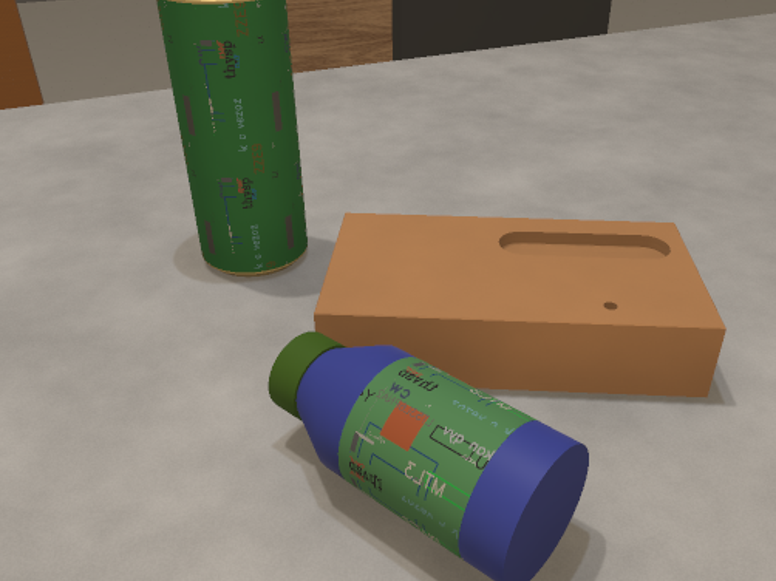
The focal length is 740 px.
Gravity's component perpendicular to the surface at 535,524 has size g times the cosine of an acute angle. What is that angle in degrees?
90 degrees.
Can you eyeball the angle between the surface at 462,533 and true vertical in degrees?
8 degrees.
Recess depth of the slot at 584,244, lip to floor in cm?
0.6 cm.
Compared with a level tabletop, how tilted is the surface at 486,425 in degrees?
3 degrees.
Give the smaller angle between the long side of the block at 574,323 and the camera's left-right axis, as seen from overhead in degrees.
5 degrees.
